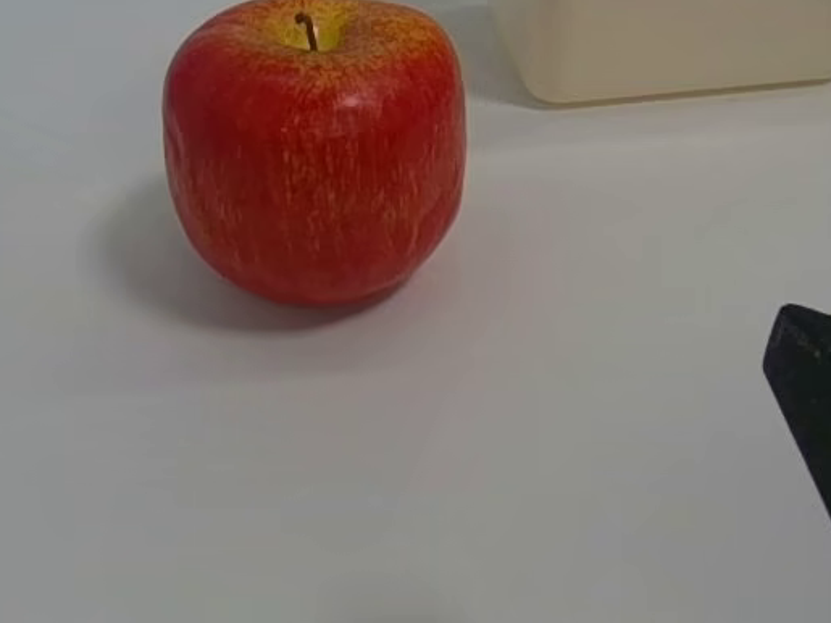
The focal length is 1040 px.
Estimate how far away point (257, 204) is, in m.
0.238
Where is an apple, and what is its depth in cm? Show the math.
Location: (313, 75)
Opposite edges: (165, 150), (463, 150)
Size in the image = 463 - 165 = 298 px
Physical size ~ 7.1 cm
Distance from the camera = focal length * physical size / size in the image = 1040 * 7.1 / 298 = 24.8 cm
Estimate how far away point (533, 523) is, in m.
0.216
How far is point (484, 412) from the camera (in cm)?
24.1
